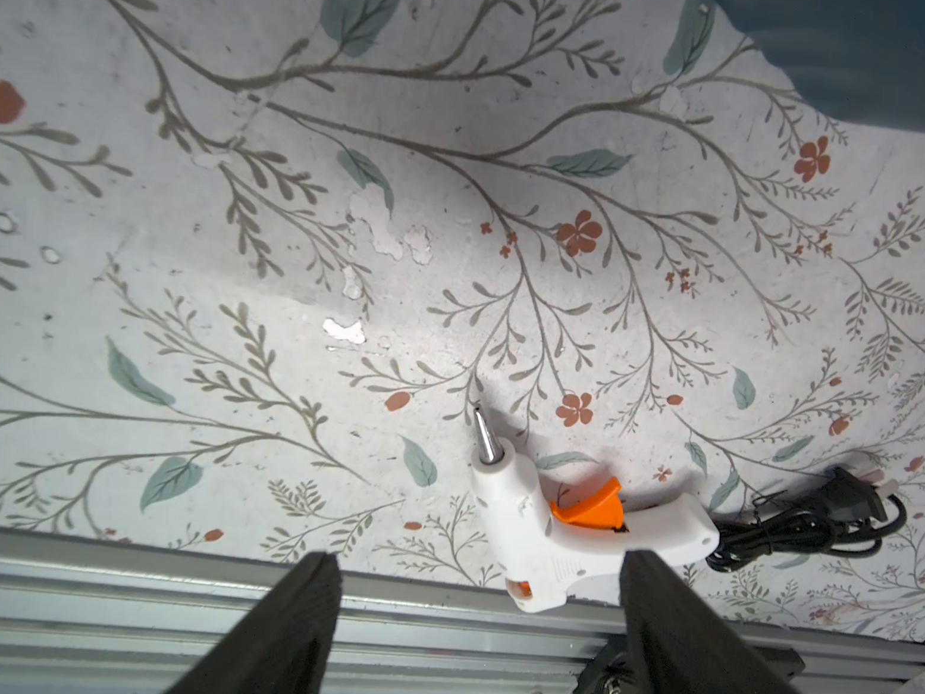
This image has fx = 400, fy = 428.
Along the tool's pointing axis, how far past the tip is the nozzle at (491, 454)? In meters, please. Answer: Roughly 0.072 metres
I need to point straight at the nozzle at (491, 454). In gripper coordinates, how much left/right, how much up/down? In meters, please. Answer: 0.004 metres left and 0.029 metres down
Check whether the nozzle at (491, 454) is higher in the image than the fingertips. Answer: Yes
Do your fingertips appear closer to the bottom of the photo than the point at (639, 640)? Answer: No
